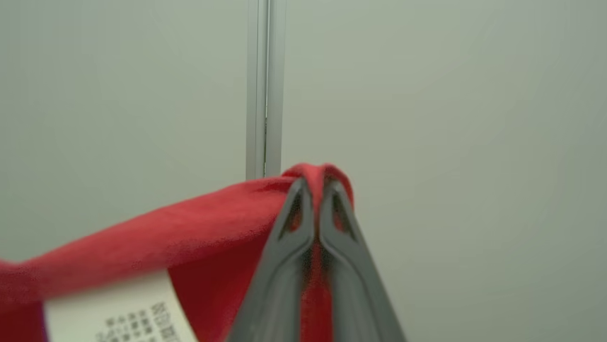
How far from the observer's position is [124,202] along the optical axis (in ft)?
2.41

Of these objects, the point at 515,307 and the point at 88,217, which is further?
the point at 88,217

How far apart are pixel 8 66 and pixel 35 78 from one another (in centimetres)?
6.4

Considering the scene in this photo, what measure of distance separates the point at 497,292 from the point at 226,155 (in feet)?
2.00

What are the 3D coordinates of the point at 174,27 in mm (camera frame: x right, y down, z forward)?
(-256, -285, 698)

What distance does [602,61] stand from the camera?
588mm

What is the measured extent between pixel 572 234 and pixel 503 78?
33.0cm

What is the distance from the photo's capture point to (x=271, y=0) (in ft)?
2.19

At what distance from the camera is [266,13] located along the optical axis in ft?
2.21

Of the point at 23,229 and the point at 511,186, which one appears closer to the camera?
the point at 511,186

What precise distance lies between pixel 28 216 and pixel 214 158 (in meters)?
0.42

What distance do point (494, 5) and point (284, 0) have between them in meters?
0.39

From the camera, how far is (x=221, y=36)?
69.0 centimetres

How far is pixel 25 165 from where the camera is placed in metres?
0.74

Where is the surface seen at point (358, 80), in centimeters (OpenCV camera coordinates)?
(10.6, -17.4, 65.8)

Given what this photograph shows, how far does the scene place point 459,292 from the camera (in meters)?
0.68

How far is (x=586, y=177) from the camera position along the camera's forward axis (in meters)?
0.62

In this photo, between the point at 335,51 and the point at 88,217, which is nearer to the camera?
the point at 335,51

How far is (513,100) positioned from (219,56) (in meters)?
0.57

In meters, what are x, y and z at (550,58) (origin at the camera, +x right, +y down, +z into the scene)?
(0.454, -0.207, 0.602)

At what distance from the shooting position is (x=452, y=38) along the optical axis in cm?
62.5
